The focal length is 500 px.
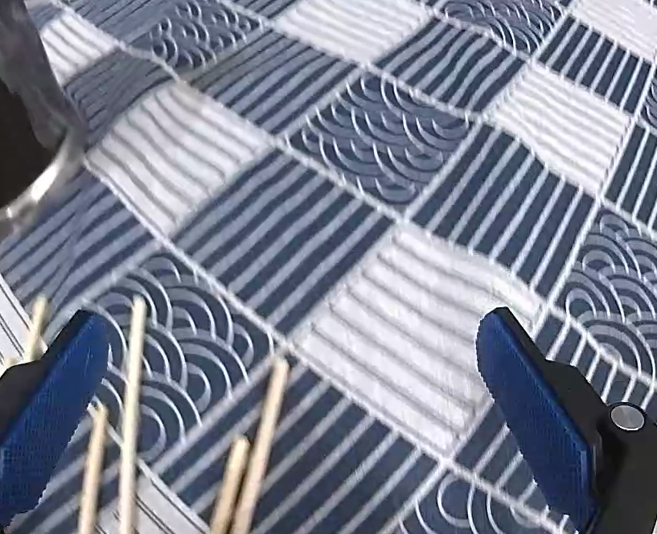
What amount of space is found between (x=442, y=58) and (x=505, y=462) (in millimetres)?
215

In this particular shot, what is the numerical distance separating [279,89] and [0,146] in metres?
0.148

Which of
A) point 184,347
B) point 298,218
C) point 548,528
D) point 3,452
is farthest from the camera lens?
point 298,218

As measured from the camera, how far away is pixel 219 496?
6.33 inches

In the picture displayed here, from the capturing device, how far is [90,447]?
6.49 inches

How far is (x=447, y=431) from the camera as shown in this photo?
0.563 feet

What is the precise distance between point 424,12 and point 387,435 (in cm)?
25.2

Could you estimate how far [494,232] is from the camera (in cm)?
21.0

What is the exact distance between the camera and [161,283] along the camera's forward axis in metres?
0.201

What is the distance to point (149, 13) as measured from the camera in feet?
0.967

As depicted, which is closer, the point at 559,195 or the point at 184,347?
the point at 184,347

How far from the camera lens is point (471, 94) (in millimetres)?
249

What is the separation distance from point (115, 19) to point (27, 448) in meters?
0.317

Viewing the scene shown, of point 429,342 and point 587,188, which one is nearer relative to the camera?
point 429,342

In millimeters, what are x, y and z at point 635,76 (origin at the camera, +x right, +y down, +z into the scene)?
(203, -112, 259)

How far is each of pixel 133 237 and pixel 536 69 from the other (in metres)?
0.242

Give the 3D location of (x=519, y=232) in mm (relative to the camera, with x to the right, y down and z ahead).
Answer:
(85, -13, 210)

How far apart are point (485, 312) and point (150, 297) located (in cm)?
13.7

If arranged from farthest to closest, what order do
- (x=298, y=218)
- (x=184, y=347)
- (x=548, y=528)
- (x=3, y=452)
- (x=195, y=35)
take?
1. (x=195, y=35)
2. (x=298, y=218)
3. (x=184, y=347)
4. (x=548, y=528)
5. (x=3, y=452)

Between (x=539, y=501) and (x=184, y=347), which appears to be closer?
(x=539, y=501)

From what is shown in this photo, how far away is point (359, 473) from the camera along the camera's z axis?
166mm

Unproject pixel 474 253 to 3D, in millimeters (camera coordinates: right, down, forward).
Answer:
(62, -4, 205)

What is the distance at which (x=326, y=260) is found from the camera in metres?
0.205
